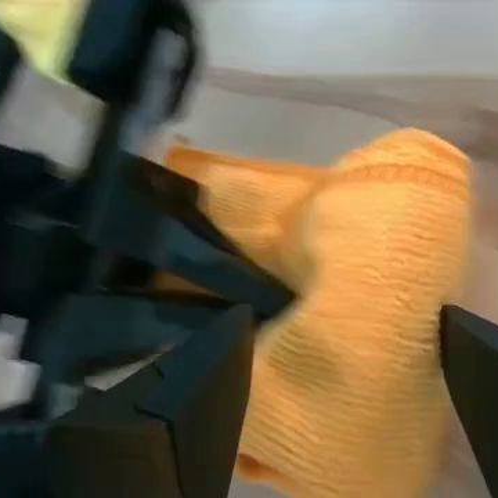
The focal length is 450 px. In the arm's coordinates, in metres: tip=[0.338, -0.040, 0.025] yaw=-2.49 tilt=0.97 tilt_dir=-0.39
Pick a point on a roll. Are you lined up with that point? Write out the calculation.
Roll: pixel (379, 277)
Spot straight below the gripper: (359, 325)
Offset right in the image ≈ 0.007 m
Offset up in the image ≈ 0.011 m
Image right, in the arm's axes = (cos(yaw), sin(yaw)) = (cos(-2.49), sin(-2.49)) = (-0.795, -0.606)
Image up, in the arm's axes = (-sin(yaw), cos(yaw)) = (0.606, -0.795)
Move = offset right × image right + offset up × image up = 0.007 × (-0.795, -0.606) + 0.011 × (0.606, -0.795) = (0.001, -0.013) m
New position = tip + move = (0.338, -0.040) + (0.001, -0.013) = (0.339, -0.053) m
Distance to move = √(0.001² + (-0.013)²) = 0.013 m
Lined up (within 0.02 m)? 0.013 < 0.02, so yes
